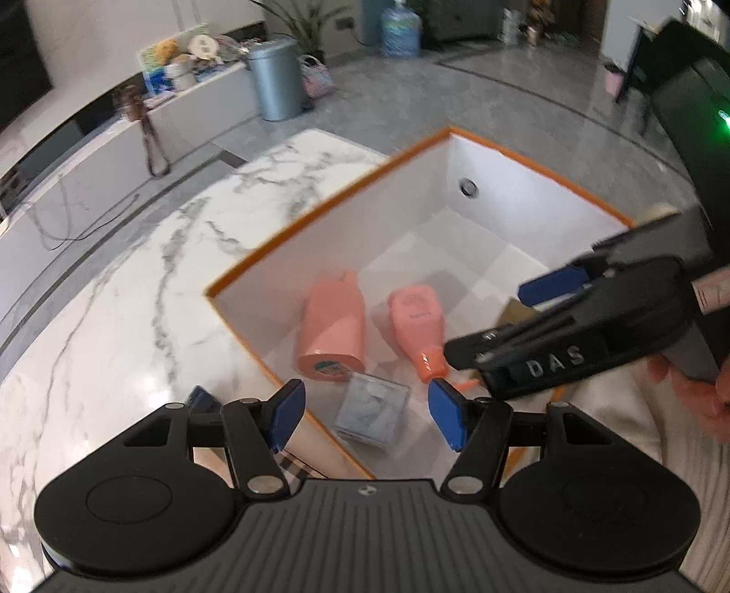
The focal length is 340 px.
Prompt: Of the marble table at pixel (137, 296) and the surface at (181, 446), which has the smaller depth?
Response: the surface at (181, 446)

Prompt: I need to know which is nearer the camera, the surface at (160, 268) or the surface at (146, 170).
Response: the surface at (160, 268)

Prompt: what is distance between the surface at (267, 119) and the surface at (587, 165)
I need it in centimetres.
Response: 148.1 centimetres

